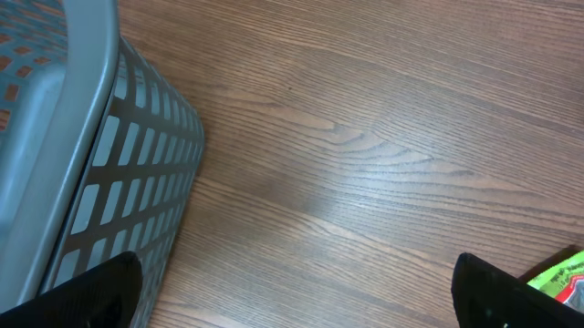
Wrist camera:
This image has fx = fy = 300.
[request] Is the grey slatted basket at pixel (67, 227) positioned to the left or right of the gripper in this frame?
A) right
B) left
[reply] B
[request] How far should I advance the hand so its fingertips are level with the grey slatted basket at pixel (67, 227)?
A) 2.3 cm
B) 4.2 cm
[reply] B
